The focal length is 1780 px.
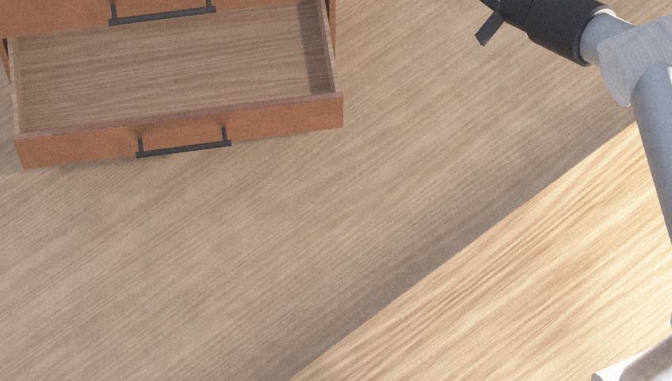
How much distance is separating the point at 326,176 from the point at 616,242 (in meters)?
1.079

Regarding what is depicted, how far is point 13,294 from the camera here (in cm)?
322.5

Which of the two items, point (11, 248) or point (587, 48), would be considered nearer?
point (587, 48)

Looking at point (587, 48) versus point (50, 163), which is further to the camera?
point (50, 163)

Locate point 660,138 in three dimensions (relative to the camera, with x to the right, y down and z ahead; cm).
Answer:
(32.8, -5.2, 180.4)

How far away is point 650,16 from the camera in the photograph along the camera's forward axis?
11.390 ft

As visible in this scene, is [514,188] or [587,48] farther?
[514,188]

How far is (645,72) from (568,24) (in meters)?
0.113

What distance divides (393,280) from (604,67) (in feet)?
4.543

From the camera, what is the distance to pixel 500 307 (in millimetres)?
2283

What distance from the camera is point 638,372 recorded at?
1932 mm

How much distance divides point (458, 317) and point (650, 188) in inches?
12.42

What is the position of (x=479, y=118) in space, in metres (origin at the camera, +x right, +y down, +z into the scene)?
(0.271, -0.136, 3.377)

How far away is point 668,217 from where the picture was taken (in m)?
1.769

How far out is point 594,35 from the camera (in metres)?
1.901

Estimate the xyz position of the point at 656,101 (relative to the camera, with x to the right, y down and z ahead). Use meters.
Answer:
(0.328, -0.091, 1.826)

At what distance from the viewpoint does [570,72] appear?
3.419m

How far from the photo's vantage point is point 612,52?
185.9 cm

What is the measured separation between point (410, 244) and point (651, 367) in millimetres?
1404

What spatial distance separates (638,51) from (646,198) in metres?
0.529

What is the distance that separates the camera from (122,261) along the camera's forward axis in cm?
325.2
